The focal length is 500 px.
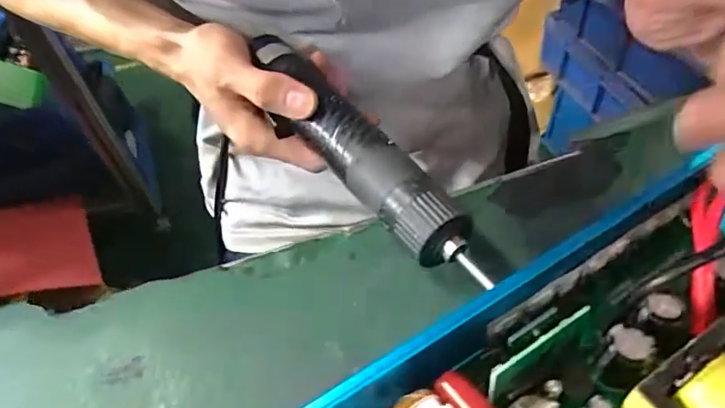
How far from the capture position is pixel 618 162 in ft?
0.944

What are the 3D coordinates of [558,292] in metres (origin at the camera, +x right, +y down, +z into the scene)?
(0.080, 0.036, 0.204)

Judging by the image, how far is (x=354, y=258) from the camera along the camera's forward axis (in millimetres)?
265

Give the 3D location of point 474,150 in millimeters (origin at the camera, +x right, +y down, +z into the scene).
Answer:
(94, -45, 422)

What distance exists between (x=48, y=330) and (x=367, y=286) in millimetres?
163

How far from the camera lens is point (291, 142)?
1.003ft

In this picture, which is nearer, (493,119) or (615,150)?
(615,150)

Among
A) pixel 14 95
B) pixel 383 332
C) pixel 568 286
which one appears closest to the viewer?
pixel 568 286

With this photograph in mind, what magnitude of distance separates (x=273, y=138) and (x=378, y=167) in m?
0.092

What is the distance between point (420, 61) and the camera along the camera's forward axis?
0.361m

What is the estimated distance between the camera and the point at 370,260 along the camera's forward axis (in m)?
0.261

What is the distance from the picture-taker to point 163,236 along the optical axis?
3.956 feet

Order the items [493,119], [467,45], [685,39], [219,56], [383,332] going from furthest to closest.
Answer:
1. [493,119]
2. [467,45]
3. [219,56]
4. [383,332]
5. [685,39]

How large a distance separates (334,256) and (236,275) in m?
0.054

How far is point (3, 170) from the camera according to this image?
3.352 ft

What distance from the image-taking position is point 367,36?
356mm

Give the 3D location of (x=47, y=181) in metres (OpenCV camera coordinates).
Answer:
(-0.696, -0.050, 1.107)

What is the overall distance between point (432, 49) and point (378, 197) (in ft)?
0.510

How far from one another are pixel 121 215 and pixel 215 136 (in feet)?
2.617

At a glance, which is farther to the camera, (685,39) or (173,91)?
(173,91)

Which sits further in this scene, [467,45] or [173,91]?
[173,91]

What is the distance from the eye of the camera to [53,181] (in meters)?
1.119

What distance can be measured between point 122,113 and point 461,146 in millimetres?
1122
